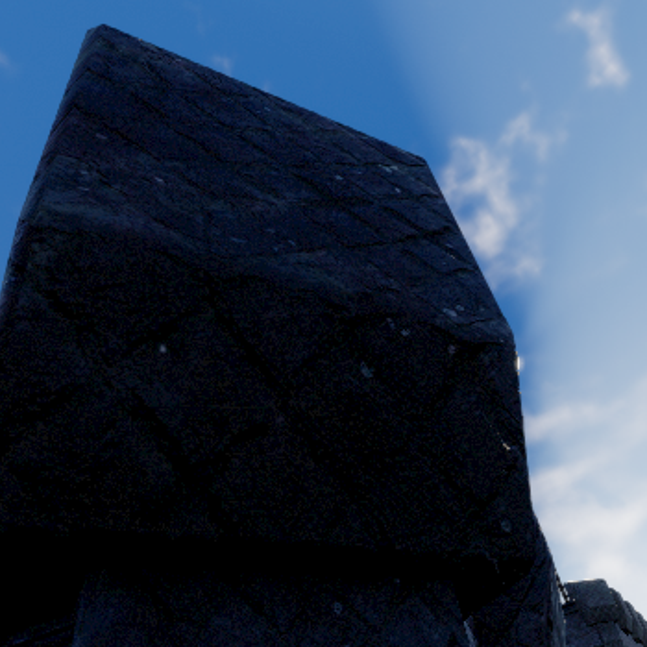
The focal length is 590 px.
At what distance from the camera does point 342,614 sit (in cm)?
127

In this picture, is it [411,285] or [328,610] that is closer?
[328,610]

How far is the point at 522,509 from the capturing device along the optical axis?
5.08ft

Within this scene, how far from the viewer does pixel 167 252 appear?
4.73ft

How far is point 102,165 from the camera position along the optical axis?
1569mm

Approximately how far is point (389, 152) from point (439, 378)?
123 cm

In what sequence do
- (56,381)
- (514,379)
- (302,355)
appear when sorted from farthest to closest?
(514,379), (302,355), (56,381)

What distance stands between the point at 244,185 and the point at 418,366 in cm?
73

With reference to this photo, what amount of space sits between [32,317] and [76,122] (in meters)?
0.65

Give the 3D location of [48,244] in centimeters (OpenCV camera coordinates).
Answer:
(-57, -16, 133)

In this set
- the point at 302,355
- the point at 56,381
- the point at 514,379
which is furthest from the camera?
the point at 514,379

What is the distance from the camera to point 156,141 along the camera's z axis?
1768 mm

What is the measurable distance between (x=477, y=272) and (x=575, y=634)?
27497 mm

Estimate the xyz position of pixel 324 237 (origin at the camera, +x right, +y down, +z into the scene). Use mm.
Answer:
(13, -243, 1771)

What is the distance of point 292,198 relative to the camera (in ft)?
6.12

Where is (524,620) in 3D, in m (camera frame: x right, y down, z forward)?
(1.06, 1.55, 2.86)

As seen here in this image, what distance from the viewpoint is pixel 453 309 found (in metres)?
1.78

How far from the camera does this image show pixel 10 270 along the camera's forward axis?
1302 mm

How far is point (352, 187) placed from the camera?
2107mm

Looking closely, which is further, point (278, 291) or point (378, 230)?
point (378, 230)

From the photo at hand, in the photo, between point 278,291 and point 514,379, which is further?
point 514,379

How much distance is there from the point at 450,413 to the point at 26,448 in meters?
1.01

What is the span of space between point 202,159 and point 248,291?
523 mm
